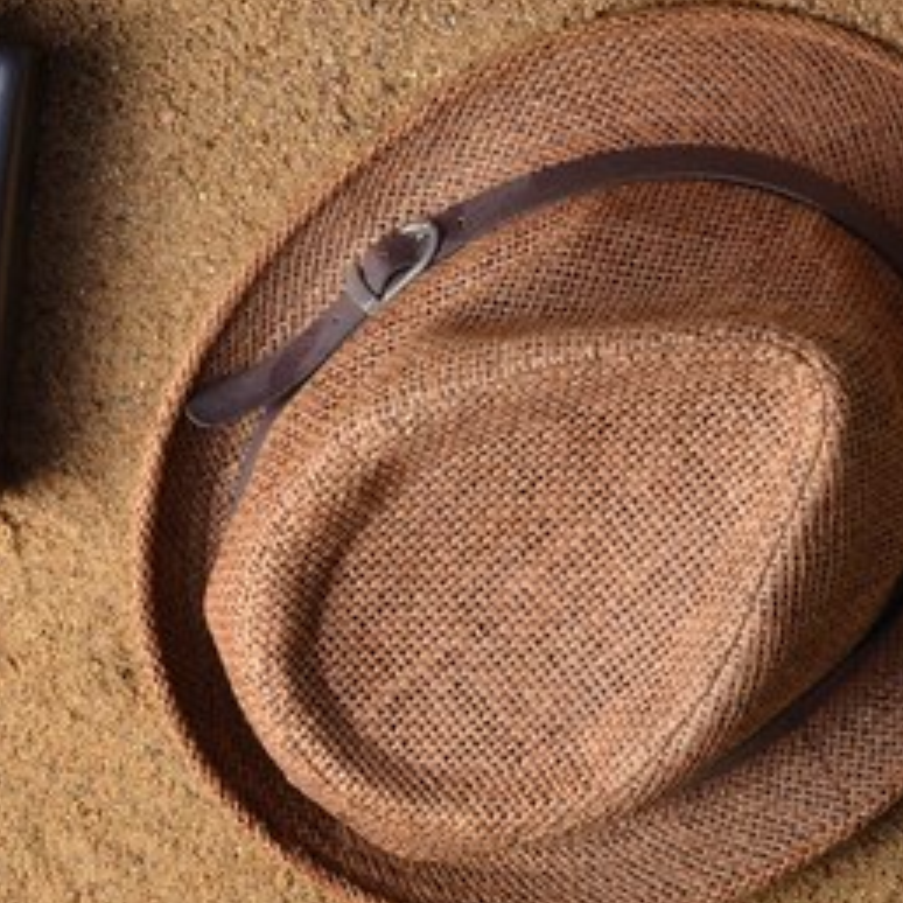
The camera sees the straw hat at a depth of 0.80 meters.
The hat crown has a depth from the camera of 0.80 meters.
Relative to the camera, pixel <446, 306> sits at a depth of 0.84 meters.
